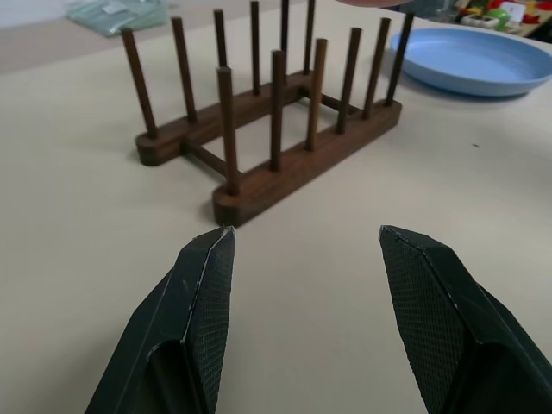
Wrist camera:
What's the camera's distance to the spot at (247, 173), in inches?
Roughly 8.9 in.
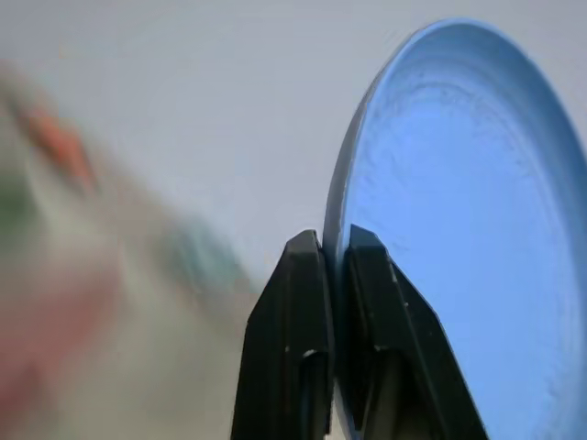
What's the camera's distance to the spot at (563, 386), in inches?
Roughly 6.6 in.
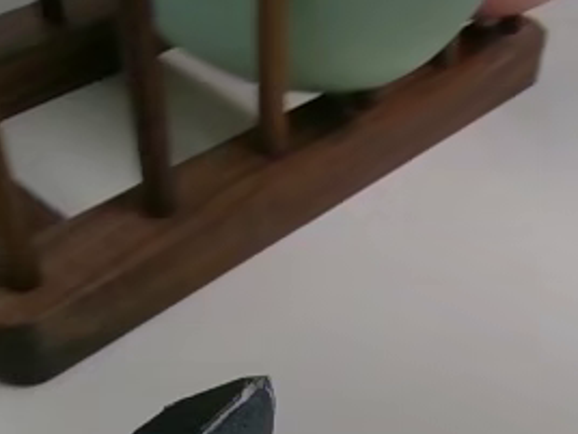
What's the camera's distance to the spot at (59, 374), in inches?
Roughly 7.7 in.
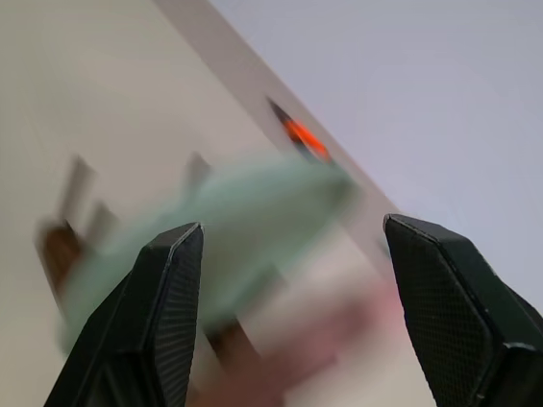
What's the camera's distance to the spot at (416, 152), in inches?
Roughly 25.2 in.
